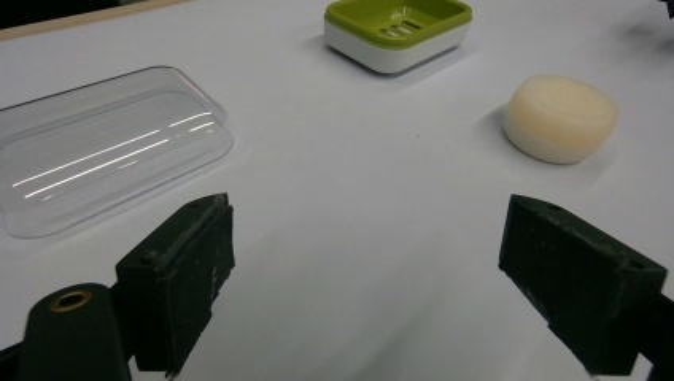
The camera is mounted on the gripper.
**Question:** Confirm or deny: the soap bar is wider than 100 millimeters.
a: Yes
b: No
**Answer:** b: No

**Question:** How far off is the soap bar from whoever took this picture?
a: 221 millimeters
b: 391 millimeters
**Answer:** a: 221 millimeters

**Question:** Determine the distance from the soap bar at (x=561, y=119) to the lid at (x=102, y=146).
a: 198 millimeters
b: 87 millimeters
c: 299 millimeters
d: 131 millimeters
**Answer:** c: 299 millimeters

